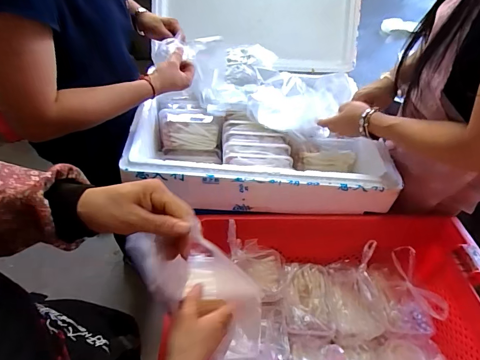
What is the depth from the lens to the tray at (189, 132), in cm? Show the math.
Opposite edges: (159, 129), (220, 130)
True size parallel to the image plane ≈ 16.7 cm
Size in pixels = √((220 − 159)² + (130 − 129)²) = 61 px
Focal length ≈ 350 px
Distance = focal length × true size ÷ size in pixels = 350 × 16.7 ÷ 61 = 95.8 cm
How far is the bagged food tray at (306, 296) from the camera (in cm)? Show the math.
Opposite edges: (303, 263), (313, 335)
True size parallel to the image plane ≈ 16.4 cm
Size in pixels = √((313 − 303)² + (335 − 263)²) = 73 px
Distance = focal length × true size ÷ size in pixels = 350 × 16.4 ÷ 73 = 78.6 cm
